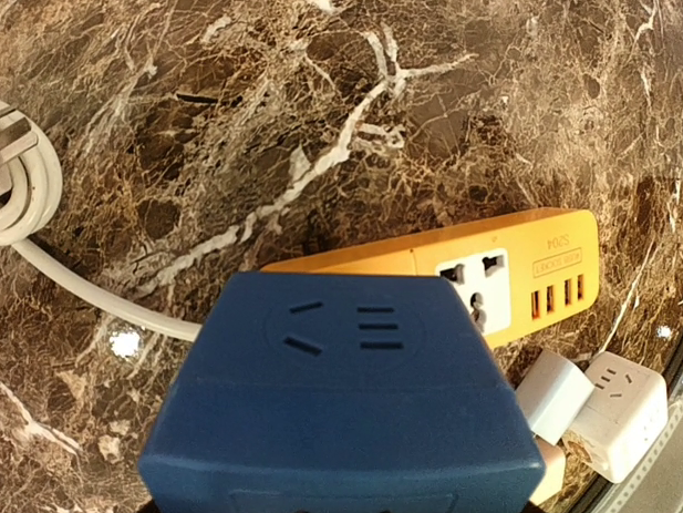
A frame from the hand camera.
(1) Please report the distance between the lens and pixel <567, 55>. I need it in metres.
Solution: The z-distance from the camera to pixel <567, 55> is 0.177 metres.
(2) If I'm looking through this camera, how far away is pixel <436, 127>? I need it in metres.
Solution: Relative to the camera, pixel <436, 127> sits at a depth of 0.161 metres.
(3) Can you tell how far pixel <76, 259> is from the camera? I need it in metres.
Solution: Pixel <76, 259> has a depth from the camera of 0.128 metres.
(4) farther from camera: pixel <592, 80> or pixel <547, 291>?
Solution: Between pixel <592, 80> and pixel <547, 291>, the more distant from the lens is pixel <592, 80>.
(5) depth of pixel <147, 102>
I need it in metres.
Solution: Pixel <147, 102> appears at a camera distance of 0.128 metres.
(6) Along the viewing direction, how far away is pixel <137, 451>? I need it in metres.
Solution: The z-distance from the camera to pixel <137, 451> is 0.144 metres.
